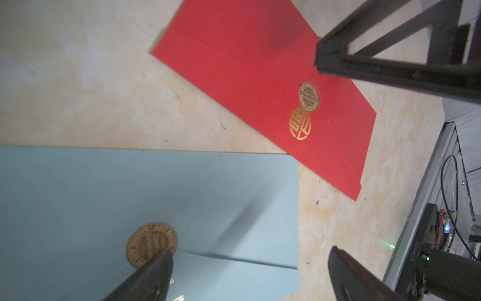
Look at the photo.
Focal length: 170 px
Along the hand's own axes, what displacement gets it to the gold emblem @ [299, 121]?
right: 45 mm, then up: 51 mm, then forward: 77 mm

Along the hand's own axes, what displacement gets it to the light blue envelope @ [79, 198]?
left: 75 mm, then up: 40 mm, then back: 2 mm

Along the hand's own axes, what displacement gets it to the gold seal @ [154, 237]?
left: 50 mm, then up: 12 mm, then forward: 1 mm

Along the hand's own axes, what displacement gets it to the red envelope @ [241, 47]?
left: 3 mm, then up: 100 mm, then forward: 71 mm

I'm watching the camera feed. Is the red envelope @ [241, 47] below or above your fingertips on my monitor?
above

